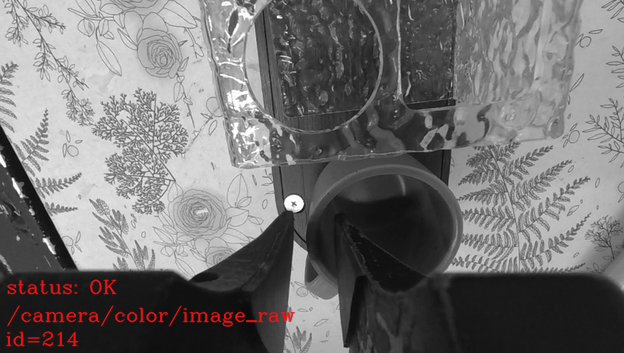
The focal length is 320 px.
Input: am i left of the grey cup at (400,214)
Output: Yes.
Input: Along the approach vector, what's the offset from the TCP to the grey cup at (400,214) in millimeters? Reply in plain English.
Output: The approach-axis offset between the TCP and the grey cup at (400,214) is 15 millimetres.
